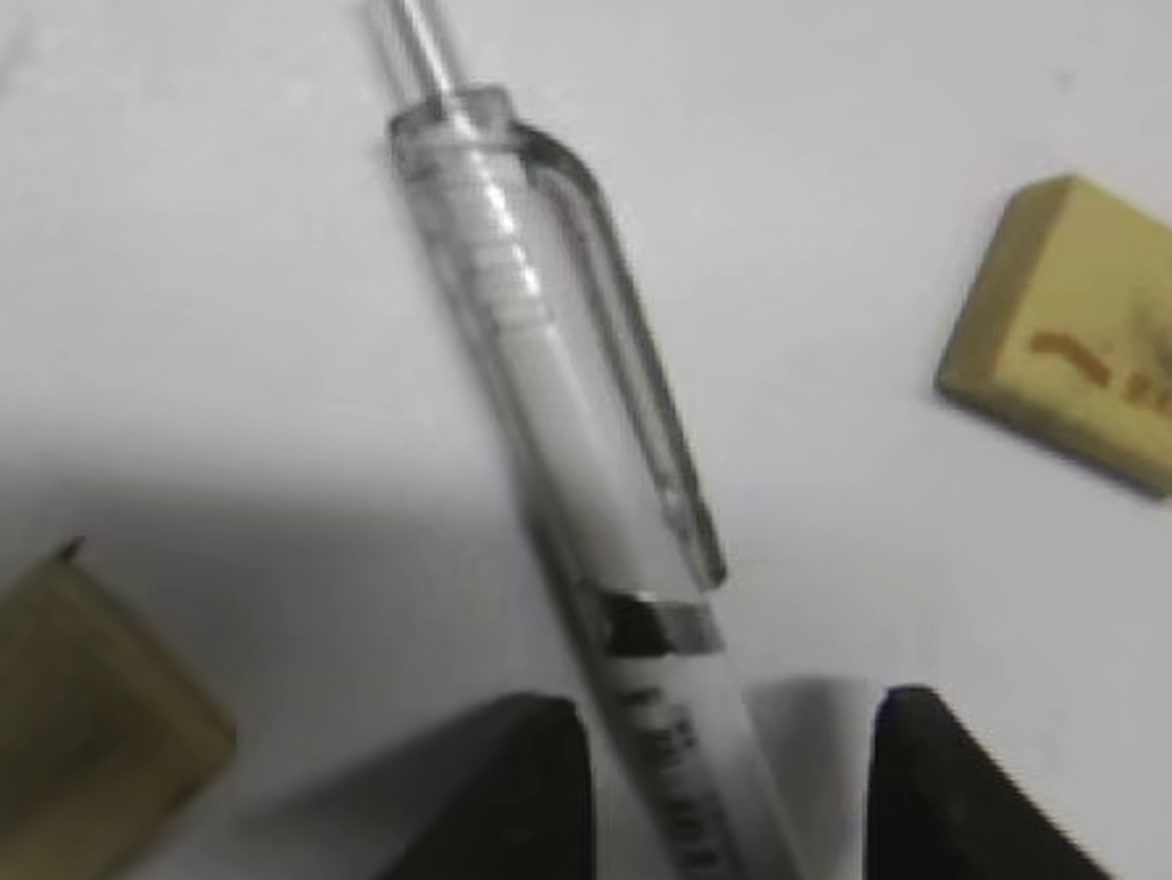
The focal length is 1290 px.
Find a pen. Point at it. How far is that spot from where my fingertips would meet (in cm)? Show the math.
Where the fingertips would meet: pixel (734, 800), depth ~ 12.1 cm
Pen: pixel (589, 450), depth ~ 11.4 cm
Forward = object depth - fingertip depth = 11.4 - 12.1 = -0.7 cm
Right of the fingertips ~ -1.3 cm
Down from the fingertips ~ -3.2 cm
Total distance = sqrt(forward**2 + right**2 + down**2) = sqrt((-0.7)**2 + (-1.3)**2 + (-3.2)**2) = 3.5 cm
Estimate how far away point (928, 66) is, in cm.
11.9
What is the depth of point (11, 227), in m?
0.102
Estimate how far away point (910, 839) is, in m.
0.102
